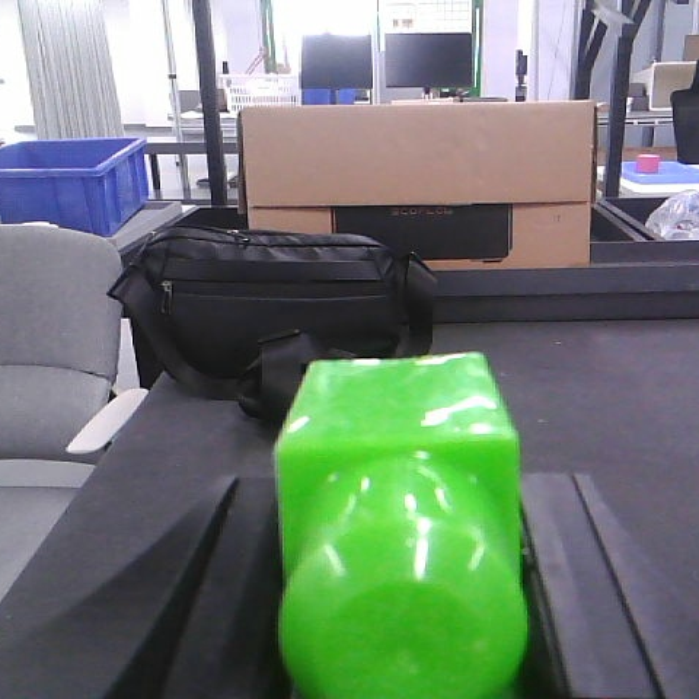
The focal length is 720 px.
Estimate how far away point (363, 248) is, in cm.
82.7
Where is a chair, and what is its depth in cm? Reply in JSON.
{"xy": [24, 342], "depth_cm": 117.6}
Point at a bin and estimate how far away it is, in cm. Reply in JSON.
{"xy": [45, 181], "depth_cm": 139.0}
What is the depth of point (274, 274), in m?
0.789
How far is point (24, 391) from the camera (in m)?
1.168
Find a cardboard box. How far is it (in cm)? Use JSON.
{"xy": [417, 175], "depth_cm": 91.2}
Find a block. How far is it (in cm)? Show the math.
Position in the image: (396, 439)
Endpoints: (280, 530), (522, 524)
Size in pixels = √((522 - 280)² + (530 - 524)²) = 242 px
True size ≈ 2.9 cm
Distance = focal length × true size / size in pixels = 720 × 2.9 / 242 = 8.6 cm
